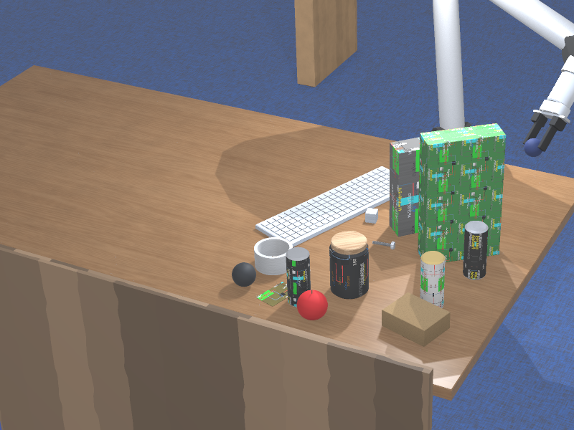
Looking at this photo, what's the depth of the jar at x=349, y=264? Report lengths in feet. Use a full sentence. Answer: From the look of it, the jar at x=349, y=264 is 9 ft from the camera.
Give the depth of the can at x=297, y=273 relative to the camera. Report lengths in feet. Use a full sentence. Answer: Measured from the camera, the can at x=297, y=273 is 9 ft away.
Is the point at x=303, y=282 or the point at x=357, y=30 the nearer one? Use a full sentence. Answer: Weighing the point at x=303, y=282 against the point at x=357, y=30 for camera distance, the nearer is the point at x=303, y=282.
depth from camera for the point at x=429, y=165
Report lengths in feet. Use a full sentence. Answer: From the lens, the point at x=429, y=165 is about 10 ft away.
Which is farther from the spot the photo was taken from, the ball at x=532, y=147 or the point at x=133, y=6? Use a full sentence. Answer: Of the two, the ball at x=532, y=147 and the point at x=133, y=6, the farther is the point at x=133, y=6.
Which one is closer up, the point at x=412, y=131 or the point at x=447, y=213? Use a full sentence. Answer: When the point at x=412, y=131 and the point at x=447, y=213 are compared by distance to the camera, the closer is the point at x=447, y=213.
Give the depth of the point at x=356, y=266 relative to the camera. Report lengths in feet. Use a full sentence. Answer: In camera coordinates, the point at x=356, y=266 has a depth of 9 ft.
